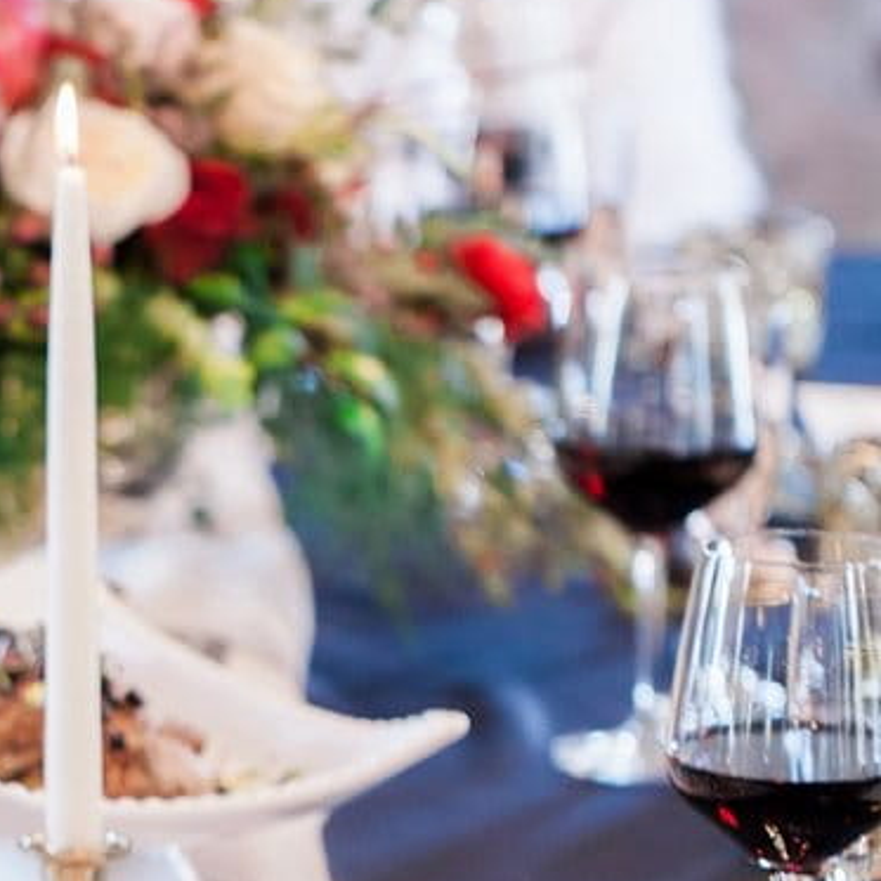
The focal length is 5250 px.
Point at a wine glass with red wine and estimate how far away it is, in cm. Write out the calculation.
Pixel: (650, 452)
Edges: (622, 780), (667, 265)
Span in the image = √((667 - 622)² + (780 - 265)²) = 517 px
Actual span ≈ 21.9 cm
Depth = focal length · actual span / span in the image = 5250 · 21.9 / 517 = 222.4 cm
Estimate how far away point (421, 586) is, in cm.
272.4
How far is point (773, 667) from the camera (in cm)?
177.1
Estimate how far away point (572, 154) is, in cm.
281.5
